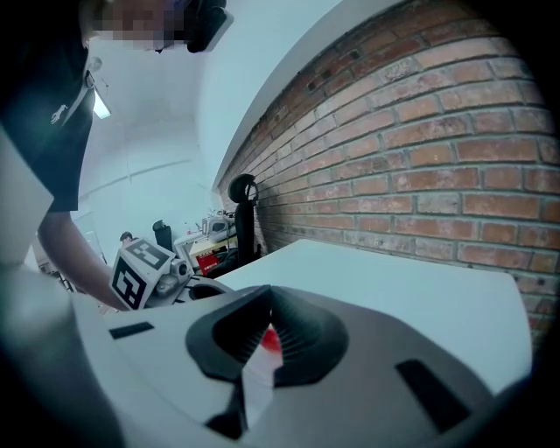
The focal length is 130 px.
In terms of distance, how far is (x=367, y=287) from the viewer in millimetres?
251

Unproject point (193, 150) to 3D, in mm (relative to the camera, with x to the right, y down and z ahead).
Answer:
(-1495, -1317, 1999)

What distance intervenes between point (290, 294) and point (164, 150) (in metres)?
2.88

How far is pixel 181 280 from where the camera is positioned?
162 millimetres

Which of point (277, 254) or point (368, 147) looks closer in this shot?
point (368, 147)

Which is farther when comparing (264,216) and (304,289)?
(264,216)

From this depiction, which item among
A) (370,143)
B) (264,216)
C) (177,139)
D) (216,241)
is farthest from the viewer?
(177,139)

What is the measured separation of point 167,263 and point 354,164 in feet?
1.59

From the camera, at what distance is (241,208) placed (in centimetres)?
61.9

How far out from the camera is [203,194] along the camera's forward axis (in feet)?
7.04

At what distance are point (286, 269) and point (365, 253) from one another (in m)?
0.26

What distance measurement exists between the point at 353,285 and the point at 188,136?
300.3 centimetres

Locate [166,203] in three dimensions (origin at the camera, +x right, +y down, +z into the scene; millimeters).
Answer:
(-1814, -332, 1815)

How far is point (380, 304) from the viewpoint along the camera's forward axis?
7.79 inches

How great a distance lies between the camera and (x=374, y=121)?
0.799ft

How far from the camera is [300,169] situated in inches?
20.61

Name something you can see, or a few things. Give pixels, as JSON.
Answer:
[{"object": "apple", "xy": [269, 340]}]

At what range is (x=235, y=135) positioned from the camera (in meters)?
0.66
